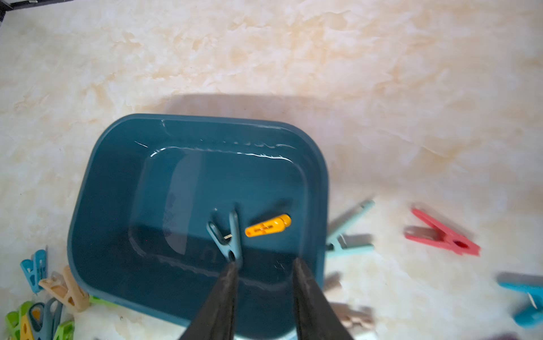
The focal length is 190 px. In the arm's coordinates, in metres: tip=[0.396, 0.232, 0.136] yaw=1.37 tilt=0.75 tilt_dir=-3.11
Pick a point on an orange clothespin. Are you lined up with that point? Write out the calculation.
Orange clothespin: pixel (267, 225)
Where the gripper would land, going straight down: (289, 245)
Error right in the image ≈ -0.020 m
Error up in the image ≈ 0.019 m
Image right, in the arm's axes = (cos(yaw), sin(yaw)) = (cos(1.37), sin(1.37)) = (0.199, 0.980)
Image up, in the arm's axes = (-sin(yaw), cos(yaw)) = (-0.980, 0.199)
Move = error right × image right + error up × image up = -0.020 × (0.199, 0.980) + 0.019 × (-0.980, 0.199) = (-0.023, -0.016) m
New position = tip + move = (0.396, 0.232) + (-0.023, -0.016) = (0.373, 0.216) m
Length of the move = √((-0.023)² + (-0.016)²) = 0.028 m
Lined up (within 0.02 m)? 0.028 ≥ 0.02, so no
